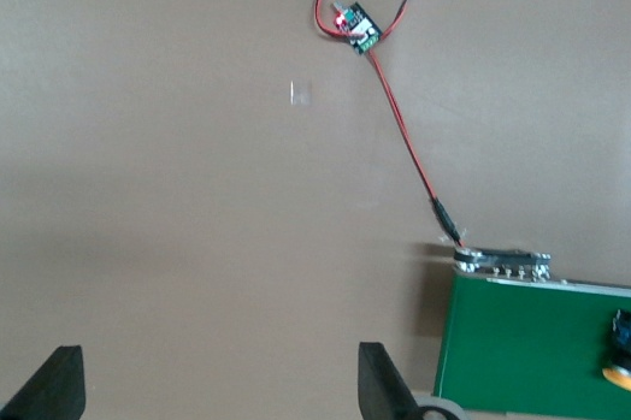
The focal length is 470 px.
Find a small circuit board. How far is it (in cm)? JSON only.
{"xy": [352, 19], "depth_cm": 52.5}
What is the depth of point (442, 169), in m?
0.554
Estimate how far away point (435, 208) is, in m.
0.557
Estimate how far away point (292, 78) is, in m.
0.538
